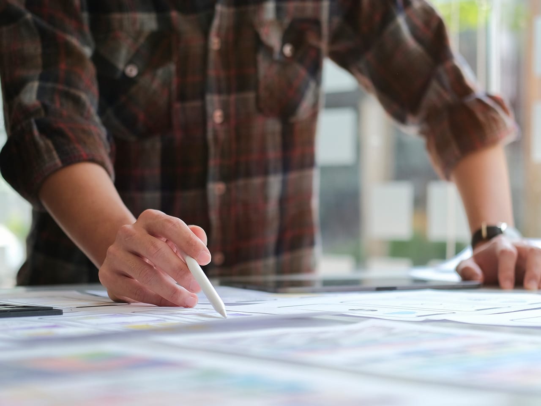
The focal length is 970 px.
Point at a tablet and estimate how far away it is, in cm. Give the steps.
Location: (338, 282)
Endpoints: (219, 282), (481, 284)
Apparent span = √((481 - 219)² + (284 - 282)²) = 262 px
Real span ≈ 27.8 cm
Distance = focal length · real span / apparent span = 970 · 27.8 / 262 = 102.9 cm
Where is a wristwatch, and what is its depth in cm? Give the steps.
Location: (494, 232)
Endpoints: (471, 235), (518, 230)
Apparent span = √((518 - 471)² + (235 - 230)²) = 47 px
Real span ≈ 5.4 cm
Distance = focal length · real span / apparent span = 970 · 5.4 / 47 = 111.4 cm
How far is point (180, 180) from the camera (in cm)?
122.0
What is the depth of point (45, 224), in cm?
120.8
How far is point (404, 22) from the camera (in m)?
1.293
